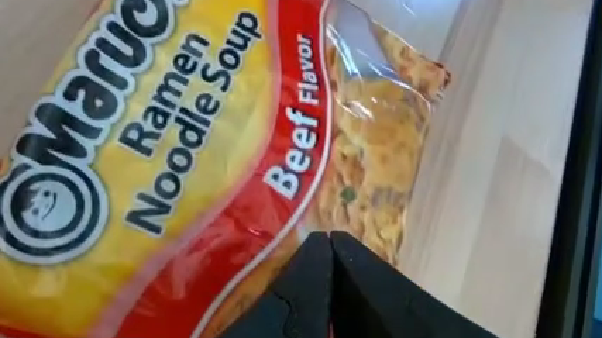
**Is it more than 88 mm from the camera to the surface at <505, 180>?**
Yes

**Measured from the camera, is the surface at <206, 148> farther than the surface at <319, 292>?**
Yes

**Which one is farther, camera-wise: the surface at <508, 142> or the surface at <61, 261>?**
surface at <508, 142>

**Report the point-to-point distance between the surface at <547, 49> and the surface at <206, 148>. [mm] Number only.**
229

